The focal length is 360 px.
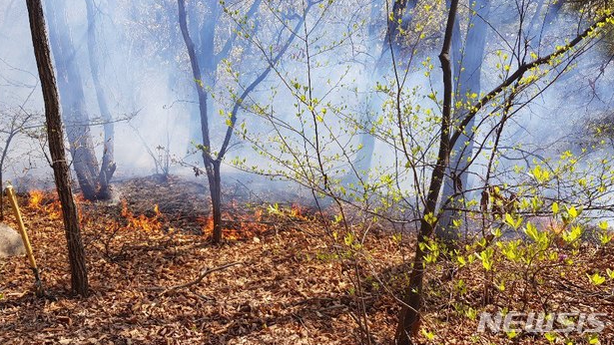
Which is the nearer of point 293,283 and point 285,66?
point 293,283

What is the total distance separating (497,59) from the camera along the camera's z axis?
17.9 metres

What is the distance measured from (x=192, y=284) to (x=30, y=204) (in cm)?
625

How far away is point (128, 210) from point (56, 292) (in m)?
4.75

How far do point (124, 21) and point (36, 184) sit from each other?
12.2 metres

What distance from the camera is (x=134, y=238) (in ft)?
24.9

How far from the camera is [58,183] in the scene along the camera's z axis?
468 centimetres

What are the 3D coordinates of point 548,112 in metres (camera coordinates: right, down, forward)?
(11.78, -2.94, 17.46)

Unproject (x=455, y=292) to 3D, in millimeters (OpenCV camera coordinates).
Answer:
(2126, 1719, 5127)

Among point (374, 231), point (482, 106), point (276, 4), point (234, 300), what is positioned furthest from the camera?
point (276, 4)

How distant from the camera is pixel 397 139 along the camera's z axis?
400 centimetres

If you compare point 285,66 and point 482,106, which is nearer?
point 482,106

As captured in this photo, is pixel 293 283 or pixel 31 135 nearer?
pixel 293 283

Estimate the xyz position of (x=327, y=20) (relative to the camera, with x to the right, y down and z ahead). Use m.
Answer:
(1.03, -7.50, 17.65)

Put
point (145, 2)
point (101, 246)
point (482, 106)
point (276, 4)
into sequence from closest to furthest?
point (482, 106), point (101, 246), point (276, 4), point (145, 2)

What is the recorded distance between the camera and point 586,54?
39.1ft

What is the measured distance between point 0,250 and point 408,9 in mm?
10659

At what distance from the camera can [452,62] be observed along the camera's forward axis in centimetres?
1072

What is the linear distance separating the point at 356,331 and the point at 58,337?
12.1ft

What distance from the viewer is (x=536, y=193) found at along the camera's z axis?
3.40 meters

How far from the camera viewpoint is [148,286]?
18.6 feet

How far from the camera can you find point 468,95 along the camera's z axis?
3.74 metres

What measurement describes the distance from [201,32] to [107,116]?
645 cm
